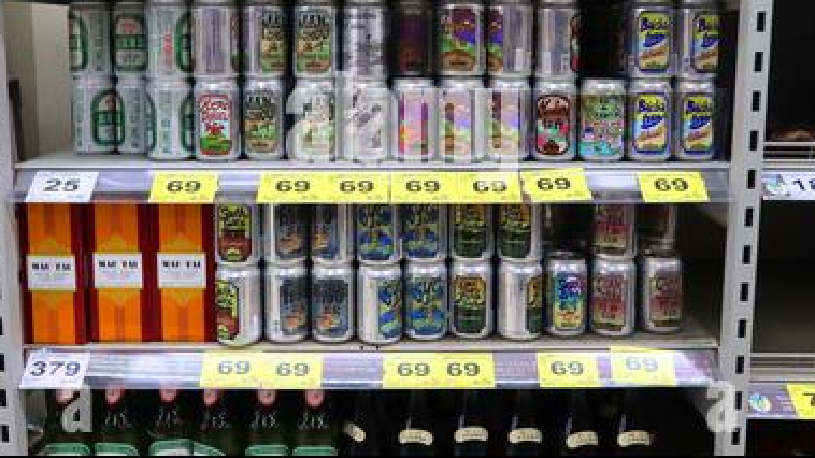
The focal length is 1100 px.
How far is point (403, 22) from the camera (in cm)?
158.5
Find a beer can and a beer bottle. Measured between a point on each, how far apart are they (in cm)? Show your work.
Beer can: at (379, 304), depth ≈ 157.5 cm
Beer bottle: at (119, 426), depth ≈ 162.6 cm
Offset across the image ≈ 43.0 cm
Depth offset = 162.6 - 157.5 = 5.1 cm
Total distance = sqrt(offset across the image^2 + depth offset^2) = sqrt(43.0^2 + 5.1^2) = 43.3 cm
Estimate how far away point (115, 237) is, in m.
1.574
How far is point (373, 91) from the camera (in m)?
1.551
